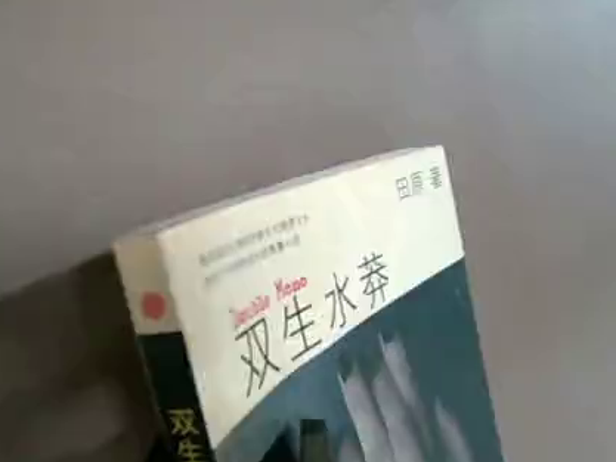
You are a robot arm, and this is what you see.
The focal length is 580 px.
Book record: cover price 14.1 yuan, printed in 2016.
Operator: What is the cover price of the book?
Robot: The cover price of the book is 14.1 yuan.
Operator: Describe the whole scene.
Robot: A paperback book with Chinese characters on its cover sits against a plain greyish surface, tilted at an angle. The cover is cream at the top and dark blue-green below, with pale vertical shapes in the dark part. The spine is visible on the left and has a red dot, and there is a shadow beside the book.
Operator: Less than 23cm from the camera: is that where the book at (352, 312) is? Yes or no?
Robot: yes
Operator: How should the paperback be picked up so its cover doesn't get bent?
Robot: Grip it gently across its thickness, keeping it closed and without squeezing the cover edges hard.
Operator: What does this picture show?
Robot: It shows a tilted paperback with a cream and dark teal cover and Chinese writing, against a plain grey background.
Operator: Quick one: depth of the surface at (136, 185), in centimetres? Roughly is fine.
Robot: about 17cm
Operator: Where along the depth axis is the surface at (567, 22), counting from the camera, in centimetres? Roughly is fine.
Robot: about 37cm
